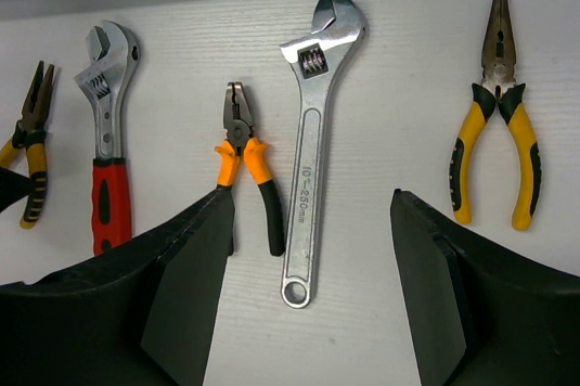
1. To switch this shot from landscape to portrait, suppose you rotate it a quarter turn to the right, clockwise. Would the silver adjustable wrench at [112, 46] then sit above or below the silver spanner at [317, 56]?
above
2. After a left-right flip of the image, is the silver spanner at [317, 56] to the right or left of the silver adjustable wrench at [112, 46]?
left
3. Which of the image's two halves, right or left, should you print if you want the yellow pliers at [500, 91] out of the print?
left
